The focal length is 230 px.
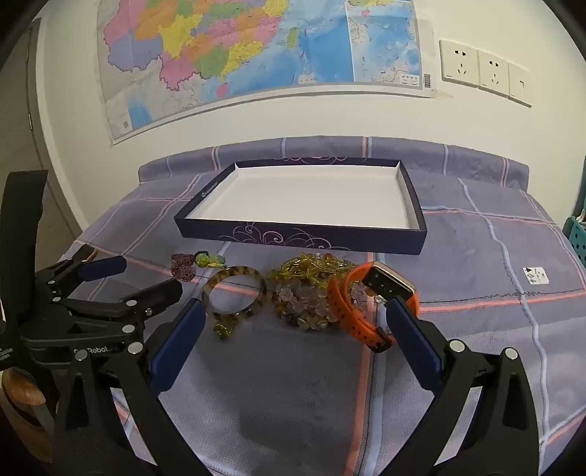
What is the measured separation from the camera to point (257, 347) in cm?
15.6

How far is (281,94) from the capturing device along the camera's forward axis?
393mm

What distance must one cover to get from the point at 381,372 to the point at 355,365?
0.065ft

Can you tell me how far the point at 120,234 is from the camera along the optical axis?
316mm

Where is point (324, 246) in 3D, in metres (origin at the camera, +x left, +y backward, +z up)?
(-0.030, -0.230, -0.011)

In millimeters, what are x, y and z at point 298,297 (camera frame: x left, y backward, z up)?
(-2, -176, -50)

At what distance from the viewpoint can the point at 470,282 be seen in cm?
16.5

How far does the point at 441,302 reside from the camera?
158mm

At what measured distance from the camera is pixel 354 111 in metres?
0.382

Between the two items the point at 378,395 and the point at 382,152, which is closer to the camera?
the point at 378,395

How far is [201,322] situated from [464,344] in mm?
120

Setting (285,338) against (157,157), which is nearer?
(285,338)

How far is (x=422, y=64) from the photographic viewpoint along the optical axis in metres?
0.278

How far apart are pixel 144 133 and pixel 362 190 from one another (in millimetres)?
636

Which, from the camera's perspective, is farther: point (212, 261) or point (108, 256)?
point (108, 256)

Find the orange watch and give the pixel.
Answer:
(362,304)

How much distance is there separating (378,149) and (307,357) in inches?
15.23

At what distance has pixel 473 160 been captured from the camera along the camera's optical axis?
33.8cm
